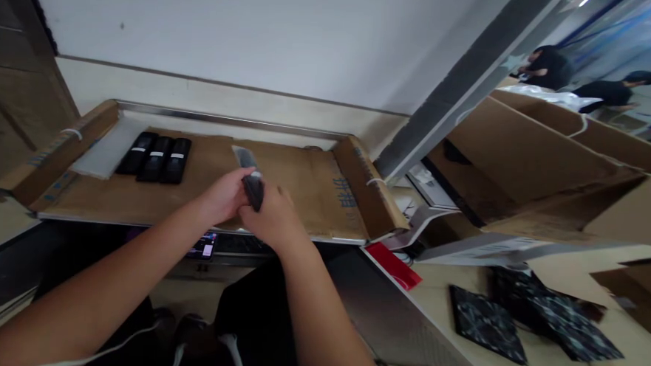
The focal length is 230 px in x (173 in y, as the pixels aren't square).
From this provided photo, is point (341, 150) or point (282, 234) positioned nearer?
point (282, 234)

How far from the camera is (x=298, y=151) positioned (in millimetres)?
641

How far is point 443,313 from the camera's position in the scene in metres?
1.324

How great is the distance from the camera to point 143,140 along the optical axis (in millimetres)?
439

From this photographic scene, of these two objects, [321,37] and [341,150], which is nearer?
[321,37]

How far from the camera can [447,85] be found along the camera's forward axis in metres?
0.469

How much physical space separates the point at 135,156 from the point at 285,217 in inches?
14.60

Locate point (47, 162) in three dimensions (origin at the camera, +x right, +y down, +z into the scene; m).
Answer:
(-0.422, -0.033, 0.257)

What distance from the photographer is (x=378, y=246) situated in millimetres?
1029

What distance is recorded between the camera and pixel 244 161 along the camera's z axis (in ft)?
1.363

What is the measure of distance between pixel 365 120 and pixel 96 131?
0.638 m

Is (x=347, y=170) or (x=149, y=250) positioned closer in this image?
(x=149, y=250)

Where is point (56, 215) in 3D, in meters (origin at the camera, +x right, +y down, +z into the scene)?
(-0.435, 0.081, 0.298)

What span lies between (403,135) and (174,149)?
0.509m

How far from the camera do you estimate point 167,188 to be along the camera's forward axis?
1.352 ft

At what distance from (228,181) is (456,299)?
1445mm

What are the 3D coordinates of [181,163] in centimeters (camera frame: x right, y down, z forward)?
(-30.5, -5.0, 44.3)

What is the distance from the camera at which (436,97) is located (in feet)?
1.600

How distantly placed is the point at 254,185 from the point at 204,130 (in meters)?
0.308

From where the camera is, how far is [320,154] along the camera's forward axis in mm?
663

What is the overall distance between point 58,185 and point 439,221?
164.9 centimetres
